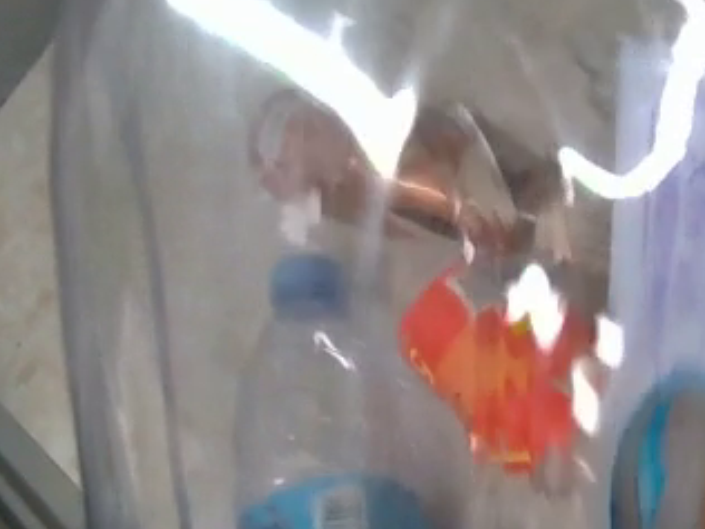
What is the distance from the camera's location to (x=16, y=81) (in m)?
0.740

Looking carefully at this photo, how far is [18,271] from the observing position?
0.569 m

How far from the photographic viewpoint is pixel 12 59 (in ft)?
2.400

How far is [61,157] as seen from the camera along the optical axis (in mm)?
594

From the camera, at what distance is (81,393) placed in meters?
0.481

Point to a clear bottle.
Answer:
(496, 233)

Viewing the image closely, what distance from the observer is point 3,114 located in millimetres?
663

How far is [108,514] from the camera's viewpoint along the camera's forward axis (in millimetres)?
424

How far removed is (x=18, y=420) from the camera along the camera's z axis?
1.659ft
